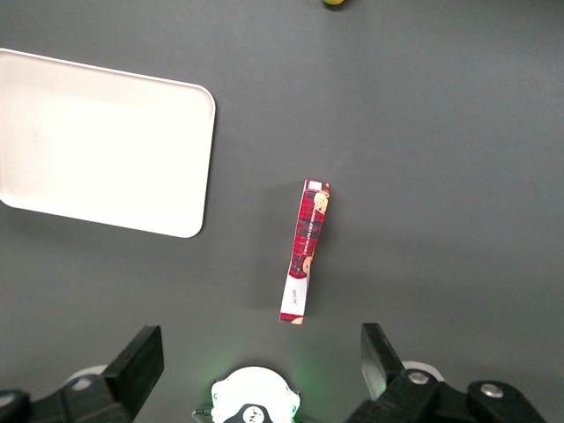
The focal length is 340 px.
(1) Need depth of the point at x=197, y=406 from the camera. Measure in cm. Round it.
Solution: About 72 centimeters from the camera.
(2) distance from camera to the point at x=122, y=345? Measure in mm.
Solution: Depth: 688 millimeters.
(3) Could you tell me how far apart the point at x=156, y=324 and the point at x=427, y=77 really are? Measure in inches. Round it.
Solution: 26 inches
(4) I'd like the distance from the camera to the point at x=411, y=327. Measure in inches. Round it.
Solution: Its depth is about 26 inches.
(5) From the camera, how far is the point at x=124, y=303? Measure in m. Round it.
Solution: Estimated at 0.67 meters.
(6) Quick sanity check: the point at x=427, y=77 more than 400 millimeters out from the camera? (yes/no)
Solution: yes
